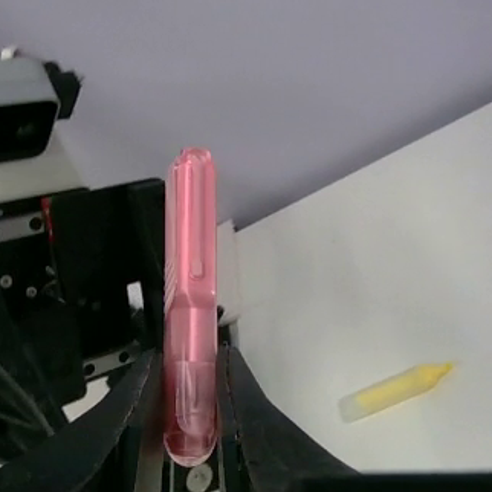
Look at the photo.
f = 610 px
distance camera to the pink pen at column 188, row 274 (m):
0.13
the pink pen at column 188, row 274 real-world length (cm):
7
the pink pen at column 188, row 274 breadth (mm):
11
